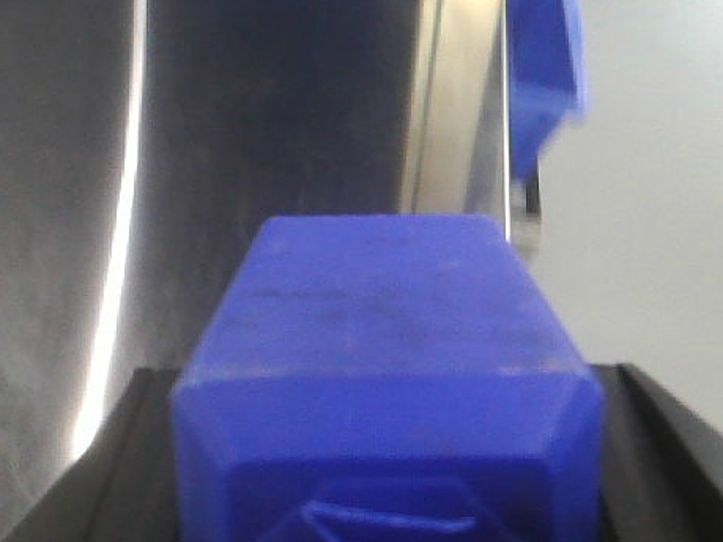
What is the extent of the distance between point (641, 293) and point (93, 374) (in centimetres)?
103.1

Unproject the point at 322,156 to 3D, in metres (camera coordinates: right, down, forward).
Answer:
(-0.019, -0.055, 0.369)

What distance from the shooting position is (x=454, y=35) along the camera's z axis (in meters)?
0.42

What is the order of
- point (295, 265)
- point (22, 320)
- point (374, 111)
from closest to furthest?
point (295, 265)
point (22, 320)
point (374, 111)

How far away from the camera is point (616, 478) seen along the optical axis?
84mm

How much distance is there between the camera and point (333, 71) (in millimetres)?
399

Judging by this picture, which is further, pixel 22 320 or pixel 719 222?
pixel 719 222

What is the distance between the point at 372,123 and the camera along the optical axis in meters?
0.38

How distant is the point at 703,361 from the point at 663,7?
0.79 metres

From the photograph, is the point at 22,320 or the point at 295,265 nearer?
the point at 295,265

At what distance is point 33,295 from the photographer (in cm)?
31.7

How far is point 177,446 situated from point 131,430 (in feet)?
0.07

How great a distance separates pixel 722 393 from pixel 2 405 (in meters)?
1.05

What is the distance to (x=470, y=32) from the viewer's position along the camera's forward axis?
1.378ft

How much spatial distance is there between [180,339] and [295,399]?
0.808 feet

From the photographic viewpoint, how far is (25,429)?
29.0 cm

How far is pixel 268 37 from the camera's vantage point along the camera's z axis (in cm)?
41.1

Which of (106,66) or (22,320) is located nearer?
(22,320)

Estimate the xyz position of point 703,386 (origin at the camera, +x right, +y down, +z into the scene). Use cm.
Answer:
(48.9, 16.5, 112.2)

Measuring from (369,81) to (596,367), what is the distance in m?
0.32

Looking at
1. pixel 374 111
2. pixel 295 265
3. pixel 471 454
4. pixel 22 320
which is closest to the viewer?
pixel 471 454

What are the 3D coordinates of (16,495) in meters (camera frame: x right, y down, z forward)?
(-0.118, 0.076, 0.279)

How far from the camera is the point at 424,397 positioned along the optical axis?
75mm
